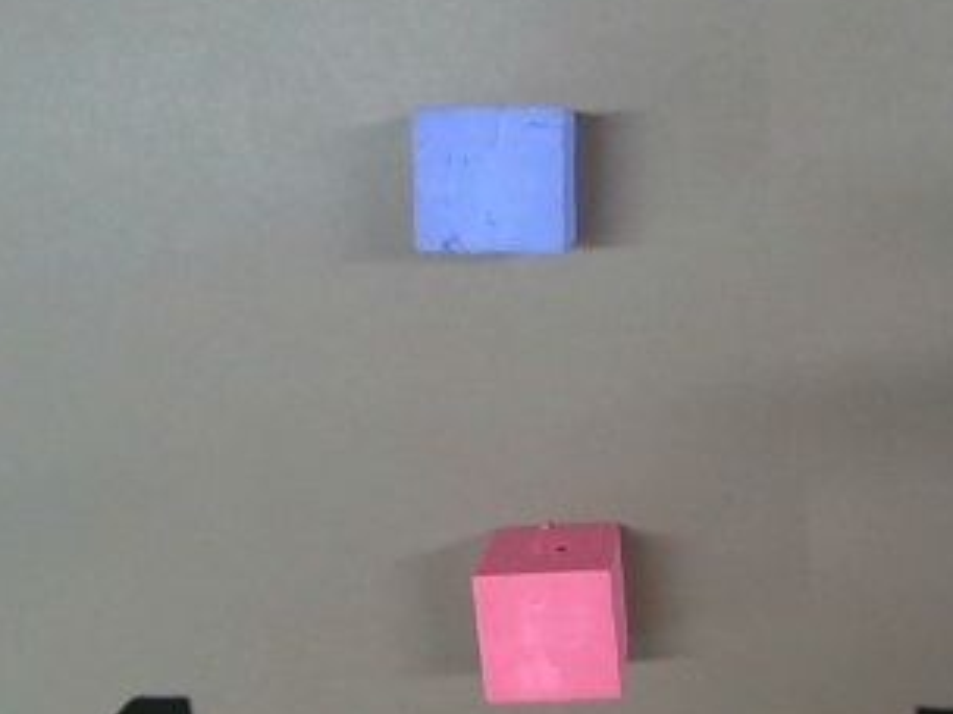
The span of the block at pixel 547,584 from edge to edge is 6.3 cm.
